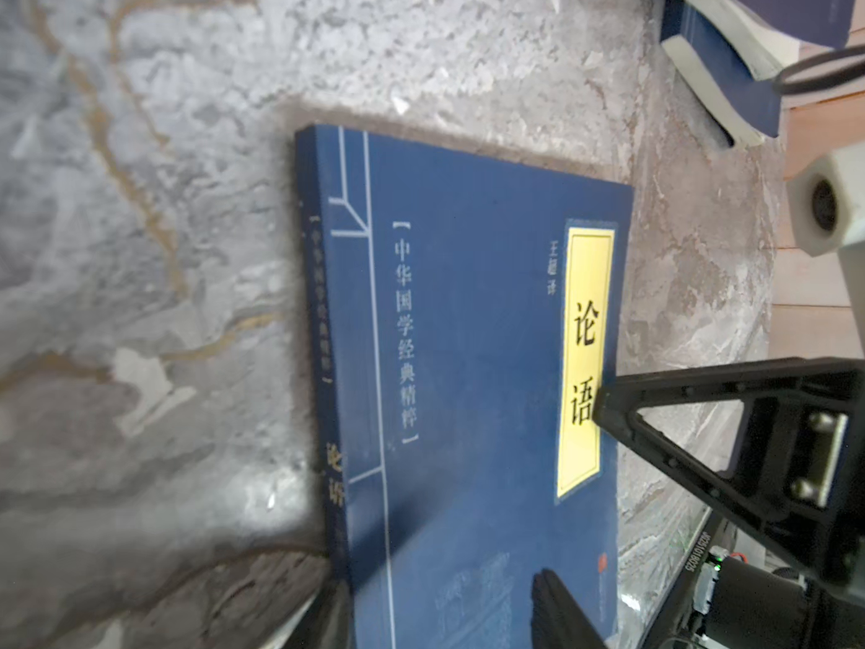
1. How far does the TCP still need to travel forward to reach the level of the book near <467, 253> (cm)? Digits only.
4.3
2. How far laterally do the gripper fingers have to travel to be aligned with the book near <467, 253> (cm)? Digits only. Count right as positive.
0.6
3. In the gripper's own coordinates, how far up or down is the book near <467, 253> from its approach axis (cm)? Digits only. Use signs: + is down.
-6.1
